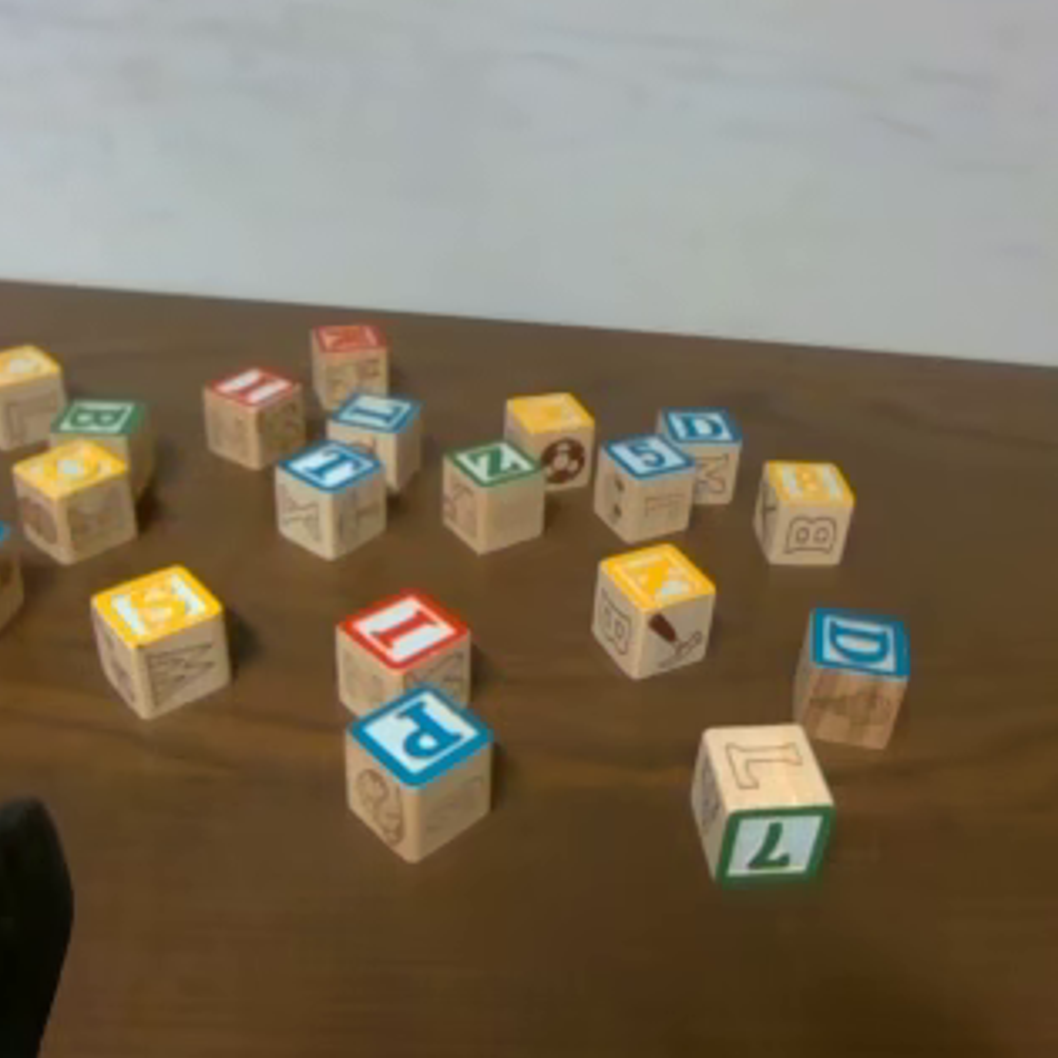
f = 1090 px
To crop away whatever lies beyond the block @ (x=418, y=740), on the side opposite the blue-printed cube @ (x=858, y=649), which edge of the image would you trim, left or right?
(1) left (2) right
(1) left
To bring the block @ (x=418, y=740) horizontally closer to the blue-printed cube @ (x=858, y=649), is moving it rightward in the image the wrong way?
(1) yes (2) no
(2) no
